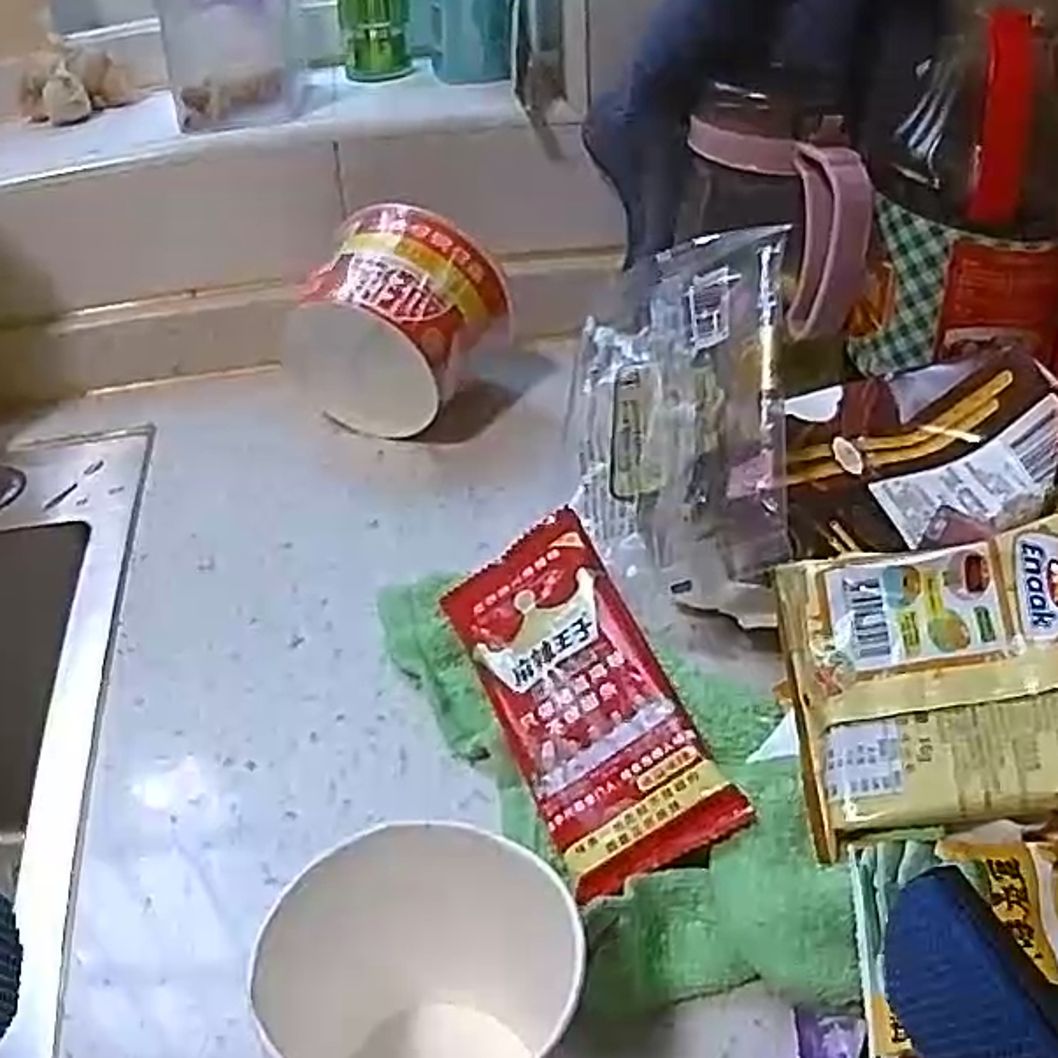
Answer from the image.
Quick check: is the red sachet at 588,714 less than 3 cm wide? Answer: No
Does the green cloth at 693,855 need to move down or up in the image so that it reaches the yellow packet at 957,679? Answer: up
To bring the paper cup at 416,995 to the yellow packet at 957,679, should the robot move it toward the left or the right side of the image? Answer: right
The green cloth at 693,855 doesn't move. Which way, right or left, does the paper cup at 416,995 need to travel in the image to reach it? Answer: right
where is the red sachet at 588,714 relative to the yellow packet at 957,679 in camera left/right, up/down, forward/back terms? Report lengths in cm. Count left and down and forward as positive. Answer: [10.0, 1.3, 5.0]
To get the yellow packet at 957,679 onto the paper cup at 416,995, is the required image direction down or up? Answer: down
